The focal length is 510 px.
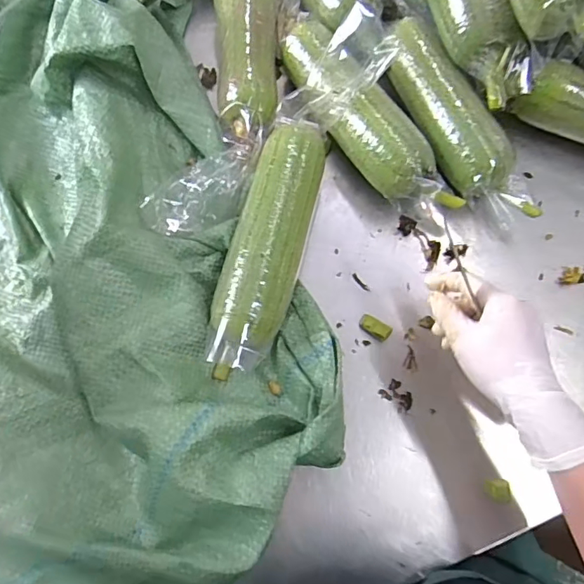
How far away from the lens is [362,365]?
47.8 cm

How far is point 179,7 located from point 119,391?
0.41 m

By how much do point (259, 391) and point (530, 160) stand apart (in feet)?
1.17

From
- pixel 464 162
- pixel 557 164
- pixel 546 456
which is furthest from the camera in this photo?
pixel 557 164

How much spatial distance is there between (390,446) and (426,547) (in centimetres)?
8.8

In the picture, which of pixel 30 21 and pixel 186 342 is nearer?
pixel 186 342

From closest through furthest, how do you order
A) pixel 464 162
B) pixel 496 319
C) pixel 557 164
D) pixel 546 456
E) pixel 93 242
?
1. pixel 546 456
2. pixel 496 319
3. pixel 93 242
4. pixel 464 162
5. pixel 557 164

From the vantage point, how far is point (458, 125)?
0.46 m

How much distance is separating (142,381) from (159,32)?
32.8 centimetres

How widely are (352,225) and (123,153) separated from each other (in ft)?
0.74

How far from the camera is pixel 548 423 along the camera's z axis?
0.33 meters

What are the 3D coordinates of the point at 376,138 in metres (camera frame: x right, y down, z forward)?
(0.076, -0.139, 0.459)

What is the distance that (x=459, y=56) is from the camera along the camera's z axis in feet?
1.50

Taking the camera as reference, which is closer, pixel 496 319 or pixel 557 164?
pixel 496 319

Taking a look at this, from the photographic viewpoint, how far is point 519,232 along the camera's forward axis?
504 mm

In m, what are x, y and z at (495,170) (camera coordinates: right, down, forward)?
(0.182, -0.109, 0.453)

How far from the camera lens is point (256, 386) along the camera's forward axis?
1.502 ft

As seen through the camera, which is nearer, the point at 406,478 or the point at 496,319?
the point at 496,319

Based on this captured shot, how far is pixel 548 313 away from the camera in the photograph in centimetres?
47.8

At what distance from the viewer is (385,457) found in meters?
0.46

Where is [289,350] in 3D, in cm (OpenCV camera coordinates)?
(-0.2, 5.3, 45.8)

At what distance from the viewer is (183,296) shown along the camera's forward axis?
0.44m

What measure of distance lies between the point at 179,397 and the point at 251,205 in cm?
17.7
